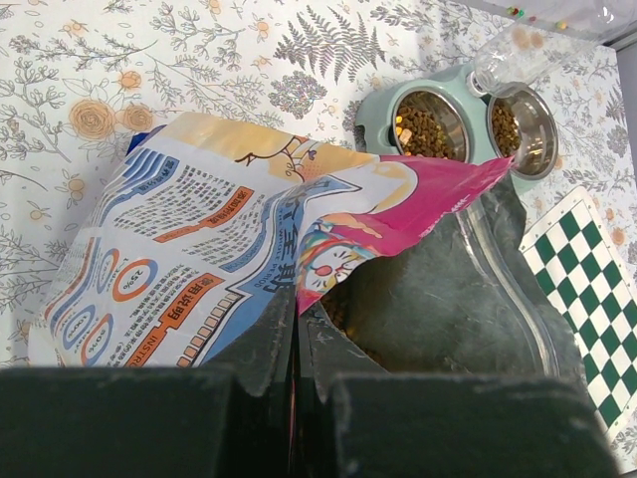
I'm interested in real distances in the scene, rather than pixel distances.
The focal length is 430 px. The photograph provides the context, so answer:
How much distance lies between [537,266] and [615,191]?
248 millimetres

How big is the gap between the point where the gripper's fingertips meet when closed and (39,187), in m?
0.330

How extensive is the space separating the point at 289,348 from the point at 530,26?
0.770 meters

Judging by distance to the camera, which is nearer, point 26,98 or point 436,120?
point 26,98

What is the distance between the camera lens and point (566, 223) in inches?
26.34

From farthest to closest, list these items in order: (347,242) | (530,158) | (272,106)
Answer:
(530,158), (272,106), (347,242)

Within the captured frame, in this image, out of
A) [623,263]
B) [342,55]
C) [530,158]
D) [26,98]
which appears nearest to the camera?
[26,98]

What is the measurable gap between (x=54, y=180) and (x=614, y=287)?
0.792 meters

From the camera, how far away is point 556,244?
2.140 feet

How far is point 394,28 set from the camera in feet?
1.894

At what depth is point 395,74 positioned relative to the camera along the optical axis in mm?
565

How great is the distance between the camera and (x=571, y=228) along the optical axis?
0.673 metres

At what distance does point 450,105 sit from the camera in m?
0.536

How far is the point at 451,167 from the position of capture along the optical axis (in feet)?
0.589

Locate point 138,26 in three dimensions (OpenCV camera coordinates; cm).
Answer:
(-18.3, -21.6, 42.7)

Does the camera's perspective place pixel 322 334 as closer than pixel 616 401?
Yes

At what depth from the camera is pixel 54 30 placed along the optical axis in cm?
39.1

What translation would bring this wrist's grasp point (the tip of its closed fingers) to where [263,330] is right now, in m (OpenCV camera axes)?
(-0.005, 0.002, -0.047)

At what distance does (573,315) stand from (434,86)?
1.312ft

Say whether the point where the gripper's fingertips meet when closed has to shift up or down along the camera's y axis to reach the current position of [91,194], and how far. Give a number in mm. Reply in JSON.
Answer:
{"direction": "up", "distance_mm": 61}

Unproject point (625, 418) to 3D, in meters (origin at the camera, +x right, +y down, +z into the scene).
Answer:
(0.467, 0.274, 0.661)

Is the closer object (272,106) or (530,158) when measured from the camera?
(272,106)

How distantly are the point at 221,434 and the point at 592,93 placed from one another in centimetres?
90.5

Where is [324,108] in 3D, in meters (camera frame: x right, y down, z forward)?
(0.007, -0.155, 0.510)

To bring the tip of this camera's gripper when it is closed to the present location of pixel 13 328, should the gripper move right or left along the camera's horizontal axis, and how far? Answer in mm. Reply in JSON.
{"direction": "left", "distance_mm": 247}

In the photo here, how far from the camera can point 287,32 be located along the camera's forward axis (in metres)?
0.503

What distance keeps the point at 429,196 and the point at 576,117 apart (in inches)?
27.67
